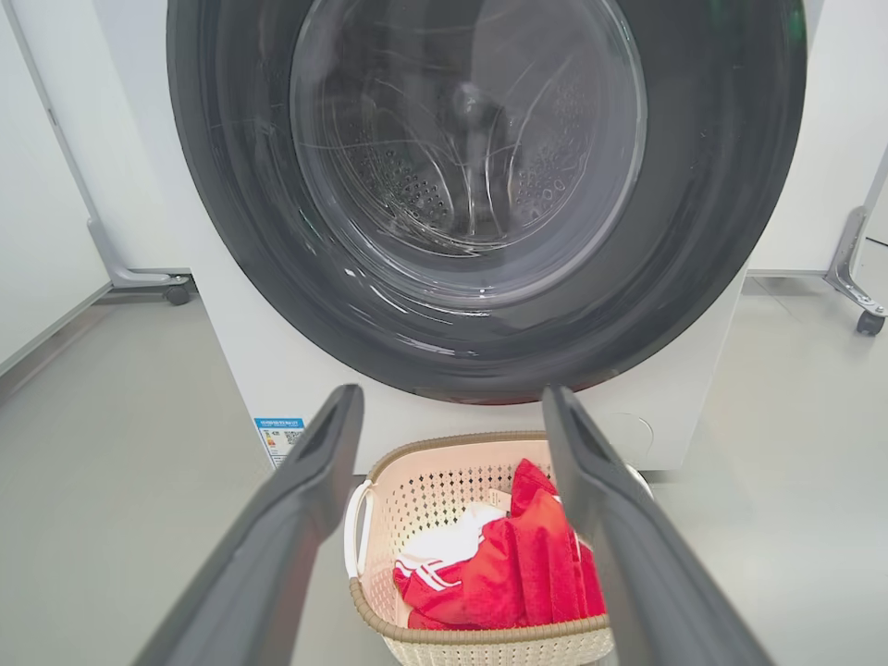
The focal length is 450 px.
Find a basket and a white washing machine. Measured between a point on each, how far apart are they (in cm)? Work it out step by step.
Basket: pixel (435, 474), depth: about 52.4 cm
White washing machine: pixel (472, 177), depth: about 45.3 cm
Gap in the image plane: about 32.5 cm
Depth gap = 52.4 - 45.3 = 7.1 cm
Distance = sqrt(gap in the image plane^2 + depth gap^2) = sqrt(32.5^2 + 7.1^2) = 33.3 cm
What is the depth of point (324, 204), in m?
0.438
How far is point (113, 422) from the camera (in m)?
0.739
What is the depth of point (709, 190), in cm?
36.4
